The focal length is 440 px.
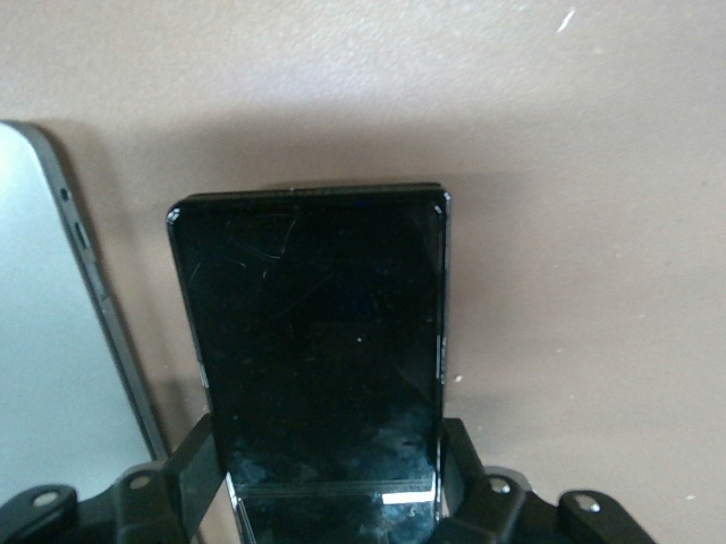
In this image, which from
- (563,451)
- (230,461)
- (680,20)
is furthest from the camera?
(563,451)

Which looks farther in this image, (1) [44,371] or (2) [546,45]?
(1) [44,371]

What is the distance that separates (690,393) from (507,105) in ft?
0.387

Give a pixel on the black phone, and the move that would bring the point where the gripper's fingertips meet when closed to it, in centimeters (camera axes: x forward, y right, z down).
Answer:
[312, 329], offset (-4.3, -0.4, -4.4)

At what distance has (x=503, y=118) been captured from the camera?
0.119 m

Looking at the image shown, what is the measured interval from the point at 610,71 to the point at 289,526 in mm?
168

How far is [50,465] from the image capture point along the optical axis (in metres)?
0.156

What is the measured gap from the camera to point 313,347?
0.123 m

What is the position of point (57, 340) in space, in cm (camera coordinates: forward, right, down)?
(13.8, -9.8, 2.1)

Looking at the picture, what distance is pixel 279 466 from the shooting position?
0.455ft

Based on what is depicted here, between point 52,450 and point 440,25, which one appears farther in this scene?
point 52,450

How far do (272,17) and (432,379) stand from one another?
0.348 ft

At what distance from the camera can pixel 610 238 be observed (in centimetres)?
13.0

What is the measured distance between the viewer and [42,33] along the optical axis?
0.113 metres

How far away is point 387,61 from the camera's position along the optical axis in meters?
0.114

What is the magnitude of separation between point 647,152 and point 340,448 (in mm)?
124

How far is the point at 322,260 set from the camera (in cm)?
11.3

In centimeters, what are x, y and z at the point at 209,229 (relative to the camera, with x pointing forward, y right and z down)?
(11.1, -4.0, -1.1)
